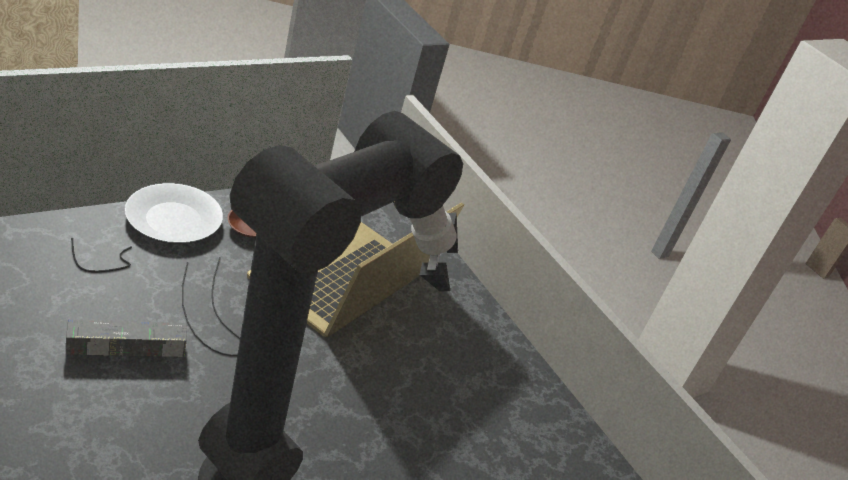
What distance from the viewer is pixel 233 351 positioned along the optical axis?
158.1 cm

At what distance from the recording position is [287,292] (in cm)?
106.8

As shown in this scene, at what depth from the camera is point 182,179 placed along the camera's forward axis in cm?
223.0

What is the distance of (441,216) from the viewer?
51.64 inches

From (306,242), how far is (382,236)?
0.949 m

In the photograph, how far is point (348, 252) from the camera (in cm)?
185.1

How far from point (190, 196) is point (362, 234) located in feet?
1.184

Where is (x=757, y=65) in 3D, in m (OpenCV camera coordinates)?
(1.856, -0.971, 5.062)

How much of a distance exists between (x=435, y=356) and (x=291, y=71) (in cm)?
86.4

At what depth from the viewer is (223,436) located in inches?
50.09

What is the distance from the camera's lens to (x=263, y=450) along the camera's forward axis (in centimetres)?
125.2

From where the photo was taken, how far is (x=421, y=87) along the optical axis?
351.2 centimetres

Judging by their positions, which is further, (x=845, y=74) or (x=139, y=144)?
(x=845, y=74)

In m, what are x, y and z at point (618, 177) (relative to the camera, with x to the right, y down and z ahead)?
(0.923, -0.297, 4.315)

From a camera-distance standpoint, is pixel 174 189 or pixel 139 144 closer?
pixel 174 189

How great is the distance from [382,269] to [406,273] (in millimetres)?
150
